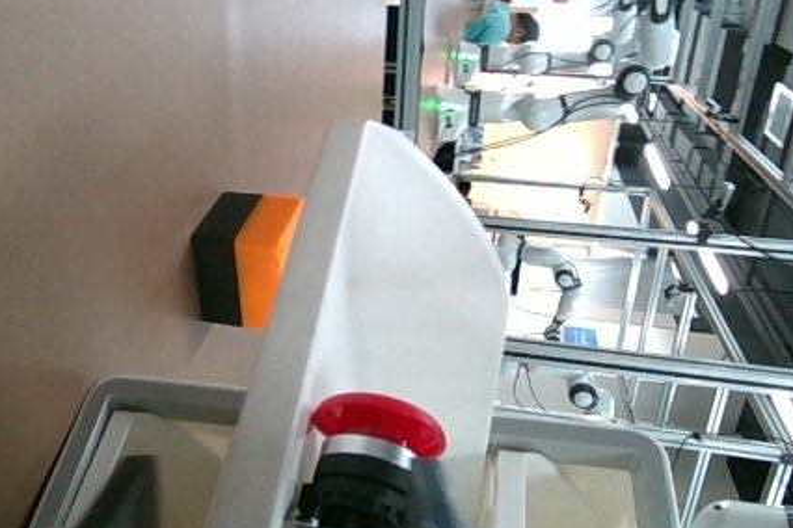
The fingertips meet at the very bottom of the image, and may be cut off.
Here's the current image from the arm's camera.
<question>Please report the distance between the lens and the red-capped button. (in centimeters) Tell me briefly.</question>
<answer>Somewhere near 18.3 centimeters.</answer>
<question>What left/right and up/down correction puts the red-capped button dead ahead of the jaws in centimeters? Answer in a sentence.</question>
<answer>Move 2.3 centimeters to the right and 1.8 centimeters up to align with the red-capped button.</answer>
